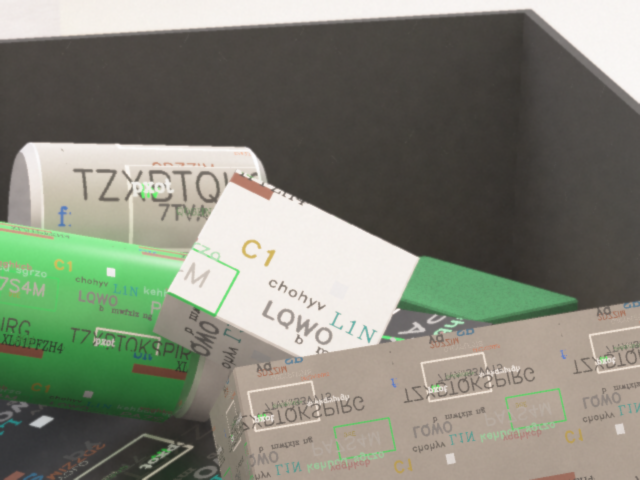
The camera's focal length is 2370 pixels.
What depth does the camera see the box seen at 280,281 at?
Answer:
approximately 3.1 feet
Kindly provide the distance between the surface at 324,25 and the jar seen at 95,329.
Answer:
approximately 1.1 feet
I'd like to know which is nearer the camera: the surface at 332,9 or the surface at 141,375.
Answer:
the surface at 141,375
